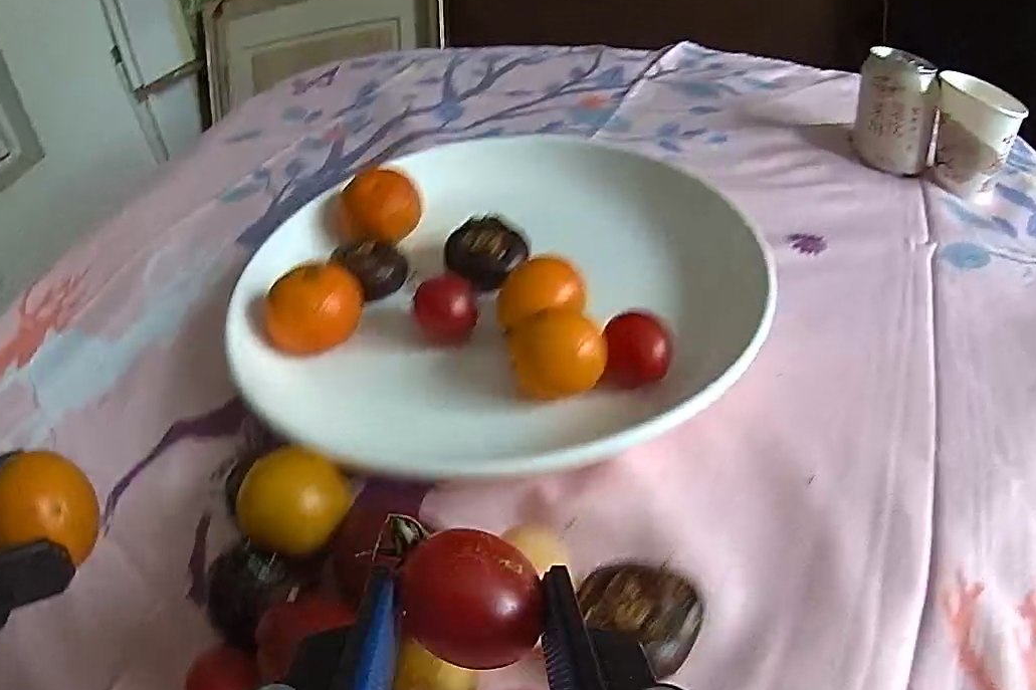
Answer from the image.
From the image, the width of the red tomato is estimated at 3 cm.
Along the camera's viewing axis, the plate is 23 cm out.
Taking depth into account, the red tomato seen at column 473, row 599 and the plate seen at column 730, row 346 are 17 cm apart.
